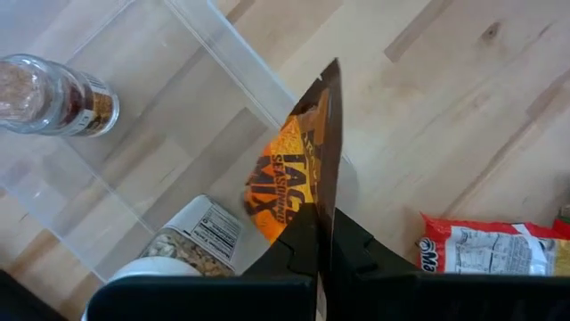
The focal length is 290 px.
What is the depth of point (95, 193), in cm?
20.3
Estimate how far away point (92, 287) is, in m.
0.209
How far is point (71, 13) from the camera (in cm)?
19.1
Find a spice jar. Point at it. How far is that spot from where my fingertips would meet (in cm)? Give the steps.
Where the fingertips would meet: pixel (314, 213), depth ≈ 11.0 cm
Spice jar: pixel (58, 102), depth ≈ 14.3 cm
Forward = object depth - fingertip depth = 14.3 - 11.0 = 3.3 cm
Right of the fingertips ≈ -12.5 cm
Down from the fingertips ≈ -5.0 cm
Total distance = sqrt(forward^2 + right^2 + down^2) = sqrt(3.3^2 + (-12.5)^2 + (-5.0)^2) = 13.9 cm
